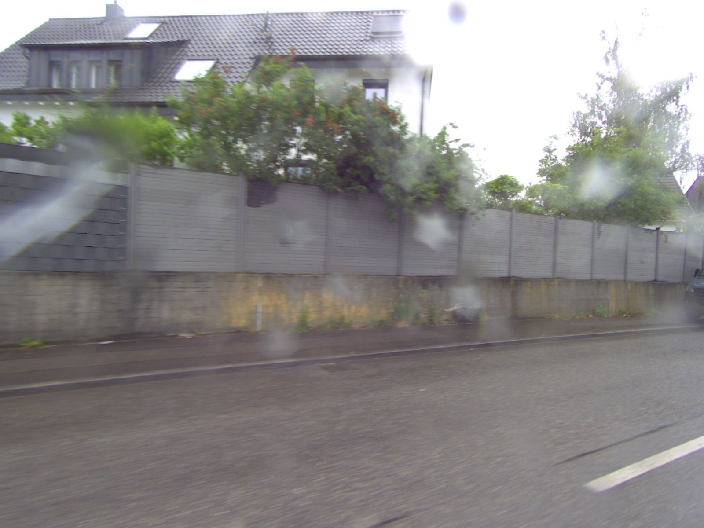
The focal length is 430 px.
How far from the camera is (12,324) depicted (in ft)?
20.5

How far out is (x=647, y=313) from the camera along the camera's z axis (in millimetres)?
14766

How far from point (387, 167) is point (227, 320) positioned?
15.4ft

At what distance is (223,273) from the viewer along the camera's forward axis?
7992 mm

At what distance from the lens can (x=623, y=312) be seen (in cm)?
1466

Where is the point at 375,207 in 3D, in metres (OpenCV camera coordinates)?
(0.51, -1.21, 9.75)

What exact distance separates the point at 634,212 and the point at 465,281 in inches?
324

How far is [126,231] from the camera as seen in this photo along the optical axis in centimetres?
713

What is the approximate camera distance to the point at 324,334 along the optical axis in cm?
861

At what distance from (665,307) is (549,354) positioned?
11487 millimetres

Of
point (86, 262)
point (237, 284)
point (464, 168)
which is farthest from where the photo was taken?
point (464, 168)

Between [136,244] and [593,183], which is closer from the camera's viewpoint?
[136,244]

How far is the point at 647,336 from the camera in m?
10.7

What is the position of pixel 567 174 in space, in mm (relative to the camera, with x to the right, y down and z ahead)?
(7529, -3010, 15444)

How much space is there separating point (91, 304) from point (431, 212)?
7472 mm

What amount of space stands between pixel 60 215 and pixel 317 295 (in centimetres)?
470

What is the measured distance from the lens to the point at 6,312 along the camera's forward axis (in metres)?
6.19

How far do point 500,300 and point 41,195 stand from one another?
34.3ft

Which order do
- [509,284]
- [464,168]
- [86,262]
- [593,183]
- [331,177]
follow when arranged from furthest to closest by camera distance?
1. [593,183]
2. [509,284]
3. [464,168]
4. [331,177]
5. [86,262]

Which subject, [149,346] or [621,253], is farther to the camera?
[621,253]

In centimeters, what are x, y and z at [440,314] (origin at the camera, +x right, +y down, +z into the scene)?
(217, 119, 1071)

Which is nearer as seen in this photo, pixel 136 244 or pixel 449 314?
pixel 136 244

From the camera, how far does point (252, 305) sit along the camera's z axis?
8.22 m
